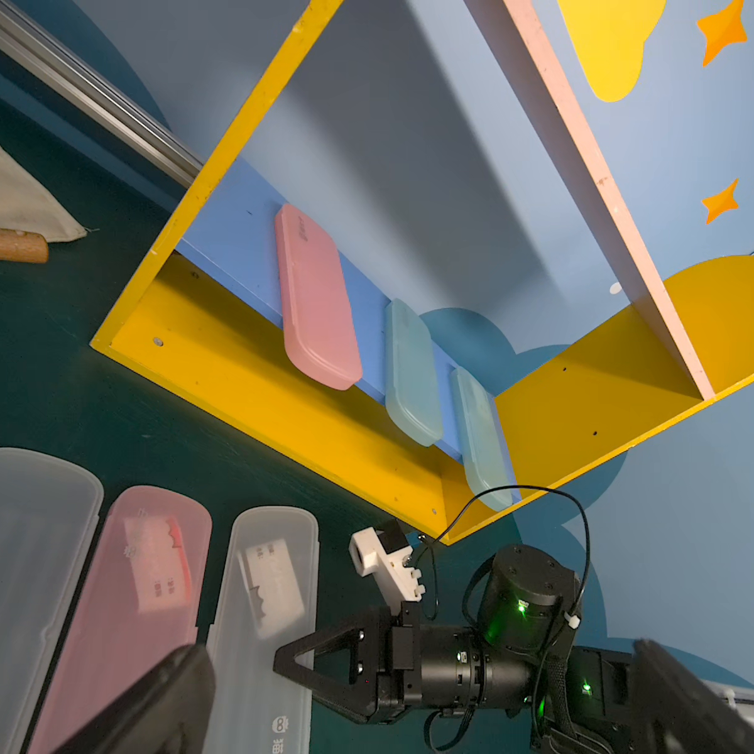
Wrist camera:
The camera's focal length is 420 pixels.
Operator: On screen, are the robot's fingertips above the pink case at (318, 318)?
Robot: No.
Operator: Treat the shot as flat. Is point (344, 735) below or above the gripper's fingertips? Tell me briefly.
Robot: Point (344, 735) appears below the gripper's fingertips in the shot.
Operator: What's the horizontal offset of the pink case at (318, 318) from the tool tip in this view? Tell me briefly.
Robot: 91 millimetres left, approximately.
